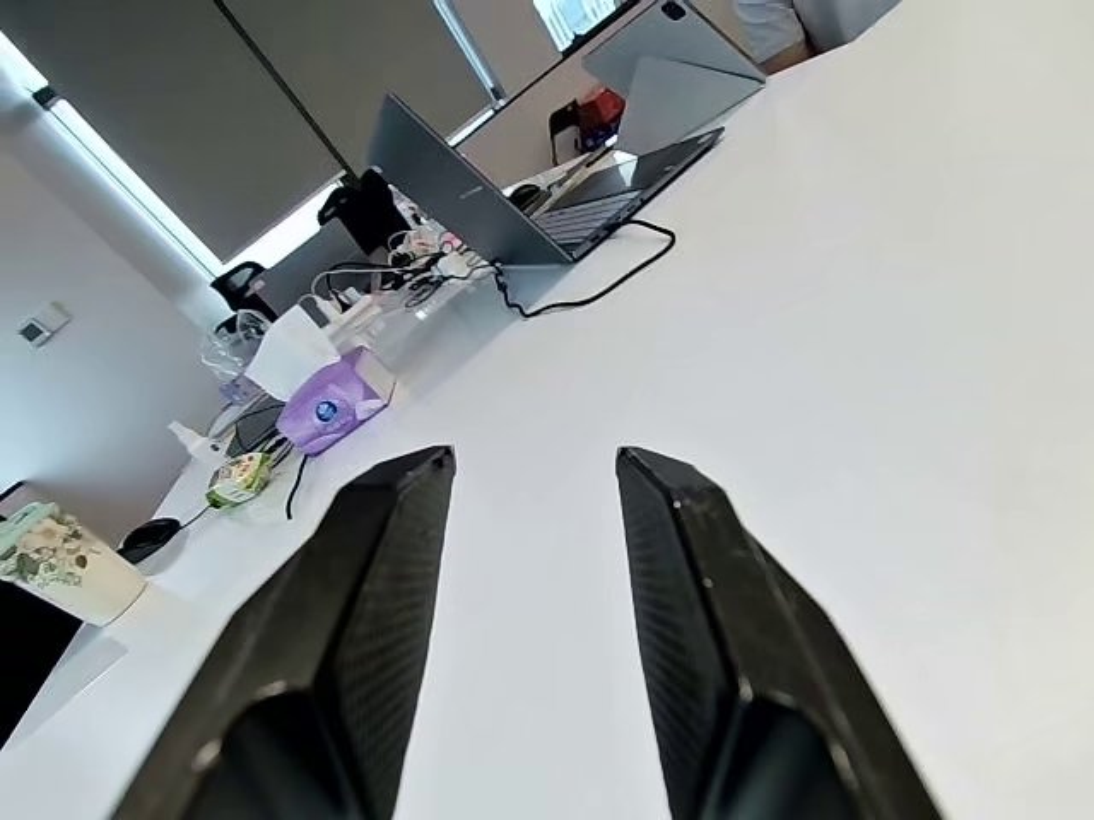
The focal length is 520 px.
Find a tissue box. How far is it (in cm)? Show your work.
Pixel: (351, 388)
Edge pixels: (285, 436), (381, 367)
Span in the image = √((381 − 285)² + (436 − 367)²) = 118 px
Real span ≈ 13.0 cm
Distance from the camera = focal length × real span ÷ span in the image = 520 × 13.0 ÷ 118 = 57.3 cm
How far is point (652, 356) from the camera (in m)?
0.341
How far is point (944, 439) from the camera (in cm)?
18.1
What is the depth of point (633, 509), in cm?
9.1
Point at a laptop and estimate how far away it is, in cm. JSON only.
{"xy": [469, 209], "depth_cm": 60.4}
